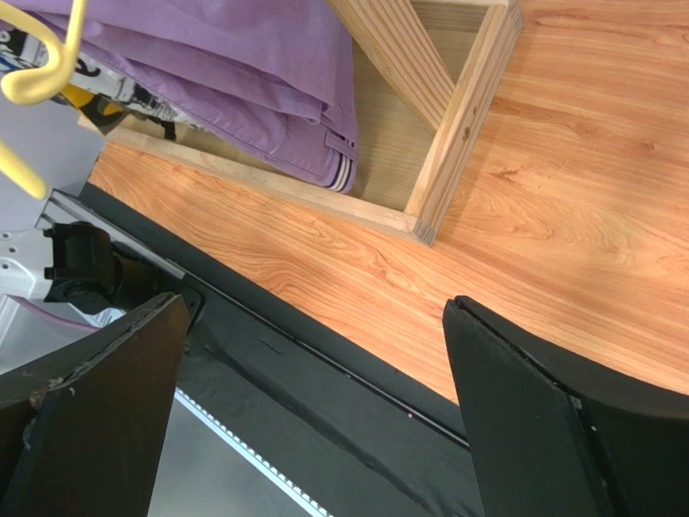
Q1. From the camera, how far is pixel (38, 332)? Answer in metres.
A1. 0.742

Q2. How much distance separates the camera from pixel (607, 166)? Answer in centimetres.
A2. 43.9

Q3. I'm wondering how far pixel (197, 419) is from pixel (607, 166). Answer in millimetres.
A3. 479

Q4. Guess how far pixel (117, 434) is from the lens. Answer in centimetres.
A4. 10.0

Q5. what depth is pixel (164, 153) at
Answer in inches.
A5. 24.9

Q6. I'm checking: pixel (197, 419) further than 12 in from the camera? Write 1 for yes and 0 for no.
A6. 1

